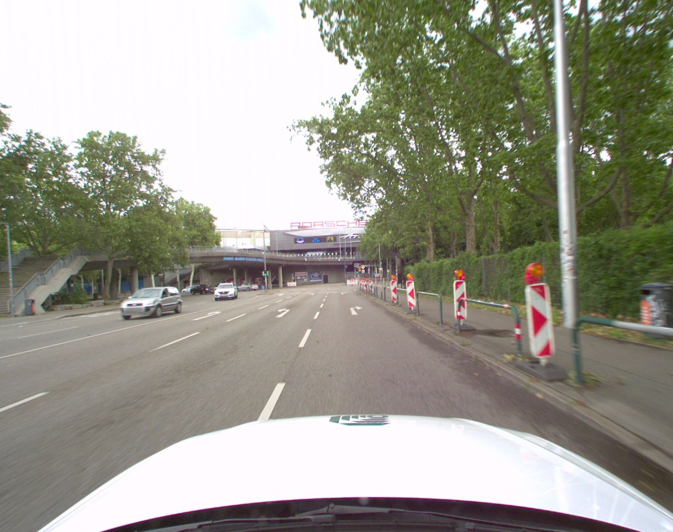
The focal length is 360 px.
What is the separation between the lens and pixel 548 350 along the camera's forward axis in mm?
5958

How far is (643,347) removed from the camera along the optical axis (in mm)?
5770

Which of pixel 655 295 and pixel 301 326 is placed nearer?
pixel 655 295

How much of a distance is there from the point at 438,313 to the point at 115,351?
32.1 ft

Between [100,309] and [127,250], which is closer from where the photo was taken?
[100,309]

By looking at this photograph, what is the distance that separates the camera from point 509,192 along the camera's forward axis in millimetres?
13372

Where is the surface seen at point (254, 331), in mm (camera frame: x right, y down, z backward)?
(-2492, 1980, -11088)

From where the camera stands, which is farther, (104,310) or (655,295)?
(104,310)

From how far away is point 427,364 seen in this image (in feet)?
20.3

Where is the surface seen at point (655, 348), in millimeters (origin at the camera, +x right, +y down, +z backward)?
(5310, 1351, -5683)

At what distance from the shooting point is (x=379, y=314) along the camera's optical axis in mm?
15202

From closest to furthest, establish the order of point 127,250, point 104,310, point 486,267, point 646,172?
point 646,172
point 486,267
point 104,310
point 127,250

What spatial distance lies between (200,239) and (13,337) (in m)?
68.6

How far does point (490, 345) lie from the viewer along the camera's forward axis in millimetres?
6872

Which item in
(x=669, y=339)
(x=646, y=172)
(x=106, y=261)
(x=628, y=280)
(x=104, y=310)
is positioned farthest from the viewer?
(x=106, y=261)

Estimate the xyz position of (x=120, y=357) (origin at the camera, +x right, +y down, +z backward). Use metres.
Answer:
(-4.62, 1.94, -7.91)

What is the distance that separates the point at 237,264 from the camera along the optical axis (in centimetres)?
7539

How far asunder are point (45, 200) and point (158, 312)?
26.7 m

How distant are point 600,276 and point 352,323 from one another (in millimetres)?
7258

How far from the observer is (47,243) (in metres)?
52.0

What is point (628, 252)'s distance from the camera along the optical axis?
799cm

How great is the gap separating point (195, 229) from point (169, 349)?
2975 inches

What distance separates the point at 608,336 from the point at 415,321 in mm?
5430
